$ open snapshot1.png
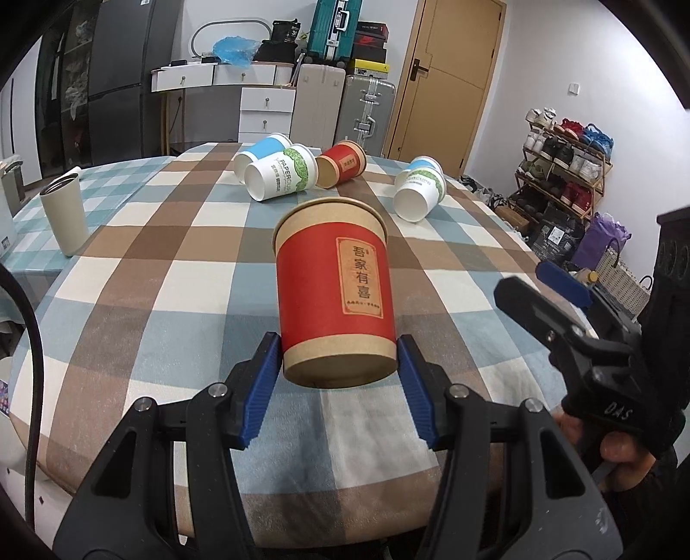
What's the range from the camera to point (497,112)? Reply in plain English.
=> Its depth is about 216.5 centimetres.
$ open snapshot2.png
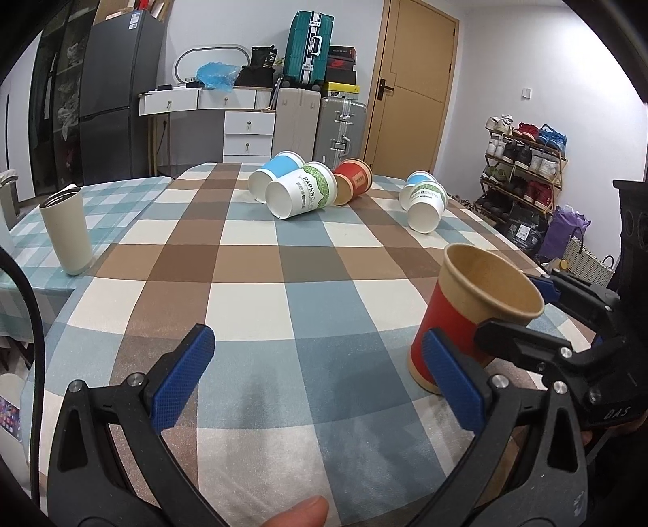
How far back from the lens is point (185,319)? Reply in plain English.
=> Maybe 18.1 centimetres.
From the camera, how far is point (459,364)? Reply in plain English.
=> About 7.7 centimetres from the camera.
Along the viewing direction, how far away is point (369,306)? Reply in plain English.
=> 22.4 centimetres or so.
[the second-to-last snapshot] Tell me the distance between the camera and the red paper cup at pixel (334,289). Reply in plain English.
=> I'd say 12.3 centimetres.
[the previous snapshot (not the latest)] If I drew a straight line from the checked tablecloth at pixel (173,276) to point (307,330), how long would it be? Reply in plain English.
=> Roughly 18.8 centimetres in a straight line.
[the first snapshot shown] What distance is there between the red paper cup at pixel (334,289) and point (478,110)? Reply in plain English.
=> 323.8 centimetres or so.
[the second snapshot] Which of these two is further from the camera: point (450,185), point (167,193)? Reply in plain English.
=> My answer is point (450,185).
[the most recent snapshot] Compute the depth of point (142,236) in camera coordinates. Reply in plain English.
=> Roughly 28.3 centimetres from the viewpoint.
